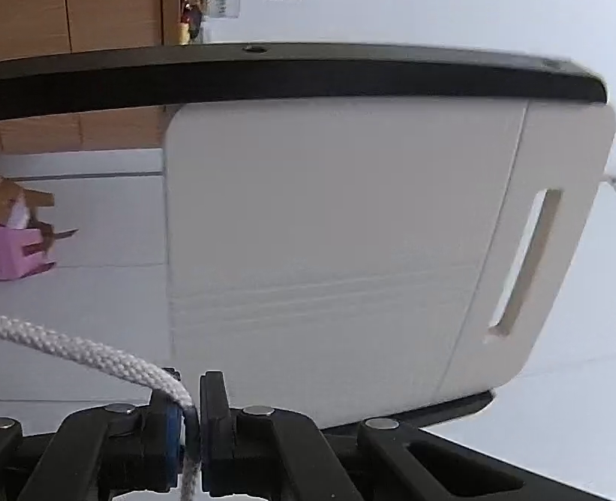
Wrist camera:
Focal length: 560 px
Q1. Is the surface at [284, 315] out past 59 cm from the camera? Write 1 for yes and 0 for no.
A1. 0

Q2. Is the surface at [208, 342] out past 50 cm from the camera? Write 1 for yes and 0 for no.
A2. 0

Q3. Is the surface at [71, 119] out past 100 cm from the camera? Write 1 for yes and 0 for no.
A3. 0

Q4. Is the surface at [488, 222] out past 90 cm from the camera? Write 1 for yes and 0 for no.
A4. 0

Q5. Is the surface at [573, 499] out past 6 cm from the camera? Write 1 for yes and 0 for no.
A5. 1

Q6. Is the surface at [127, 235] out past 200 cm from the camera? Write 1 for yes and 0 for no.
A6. 0

